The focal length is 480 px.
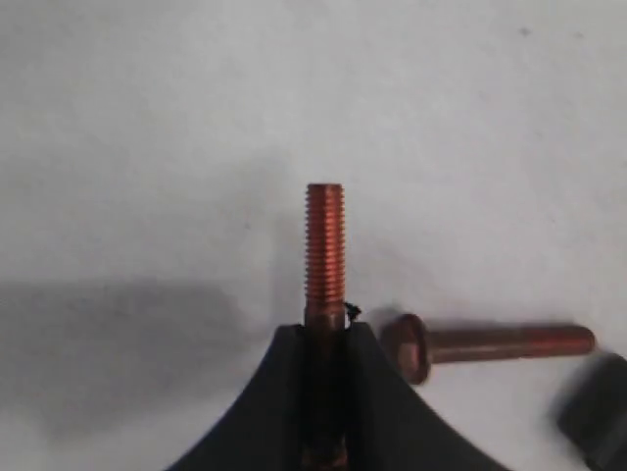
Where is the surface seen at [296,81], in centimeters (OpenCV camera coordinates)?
(-0.6, -3.7, 13.5)

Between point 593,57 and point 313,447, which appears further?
point 593,57

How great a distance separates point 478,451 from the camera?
69 mm

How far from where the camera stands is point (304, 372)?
0.104 metres

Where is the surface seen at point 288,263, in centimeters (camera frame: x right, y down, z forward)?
(-0.9, 1.5, 14.9)

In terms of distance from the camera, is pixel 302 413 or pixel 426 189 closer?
pixel 302 413

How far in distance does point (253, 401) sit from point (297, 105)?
83 mm

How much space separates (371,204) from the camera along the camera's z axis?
0.483ft

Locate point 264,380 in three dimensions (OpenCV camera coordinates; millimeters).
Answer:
(-10, 31, 91)

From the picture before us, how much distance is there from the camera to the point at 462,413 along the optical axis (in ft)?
0.568

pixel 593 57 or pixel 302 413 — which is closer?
pixel 302 413

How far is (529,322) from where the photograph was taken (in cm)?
16.6

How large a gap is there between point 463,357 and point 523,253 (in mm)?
40

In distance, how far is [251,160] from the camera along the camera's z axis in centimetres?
13.9

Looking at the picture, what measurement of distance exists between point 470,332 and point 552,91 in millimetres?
77

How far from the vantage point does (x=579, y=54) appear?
0.468 ft

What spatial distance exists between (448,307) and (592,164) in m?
0.064

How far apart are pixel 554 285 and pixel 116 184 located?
5.62 inches

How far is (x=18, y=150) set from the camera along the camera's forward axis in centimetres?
13.1

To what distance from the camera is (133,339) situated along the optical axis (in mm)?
150

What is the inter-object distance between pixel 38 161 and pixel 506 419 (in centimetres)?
17.5
